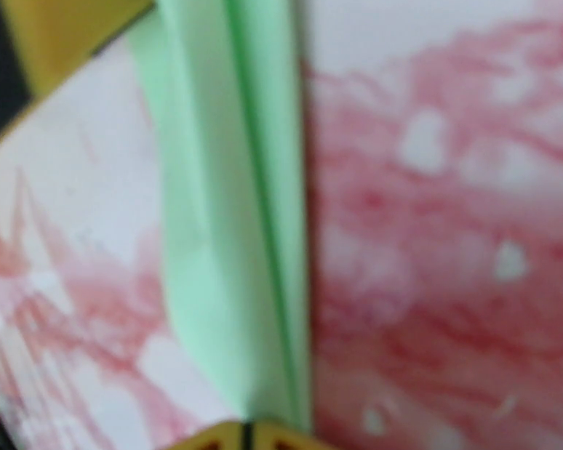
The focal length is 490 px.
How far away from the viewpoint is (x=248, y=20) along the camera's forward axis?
7.2 centimetres

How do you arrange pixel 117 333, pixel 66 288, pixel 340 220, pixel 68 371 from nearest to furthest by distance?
1. pixel 340 220
2. pixel 117 333
3. pixel 66 288
4. pixel 68 371

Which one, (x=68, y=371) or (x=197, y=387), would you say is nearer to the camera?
(x=197, y=387)

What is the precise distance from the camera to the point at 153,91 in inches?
3.77

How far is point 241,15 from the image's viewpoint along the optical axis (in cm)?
7.3

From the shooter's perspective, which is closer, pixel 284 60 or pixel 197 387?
pixel 284 60

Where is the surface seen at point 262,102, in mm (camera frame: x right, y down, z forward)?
(-3, -19, 74)

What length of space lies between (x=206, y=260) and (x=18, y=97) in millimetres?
44

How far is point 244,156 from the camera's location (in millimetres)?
77

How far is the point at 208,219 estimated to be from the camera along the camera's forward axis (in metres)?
0.082

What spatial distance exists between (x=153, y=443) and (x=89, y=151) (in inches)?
3.58

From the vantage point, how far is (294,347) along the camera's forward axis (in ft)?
0.270

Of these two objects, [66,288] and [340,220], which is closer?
[340,220]

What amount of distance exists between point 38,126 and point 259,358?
12.4 cm

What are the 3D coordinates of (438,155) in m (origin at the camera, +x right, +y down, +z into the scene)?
(0.021, -0.009, 0.061)

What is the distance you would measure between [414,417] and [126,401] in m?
0.105

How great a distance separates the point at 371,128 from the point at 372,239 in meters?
0.016

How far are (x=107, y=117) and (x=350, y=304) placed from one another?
0.081 metres

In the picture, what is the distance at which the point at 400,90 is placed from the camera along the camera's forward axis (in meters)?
0.063

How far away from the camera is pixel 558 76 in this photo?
0.047 meters

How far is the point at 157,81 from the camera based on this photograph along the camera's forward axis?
94 mm

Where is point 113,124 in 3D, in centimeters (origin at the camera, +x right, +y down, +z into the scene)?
(-4.2, -2.5, 11.6)

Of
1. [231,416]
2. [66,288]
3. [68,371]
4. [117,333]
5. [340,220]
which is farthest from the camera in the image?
[68,371]
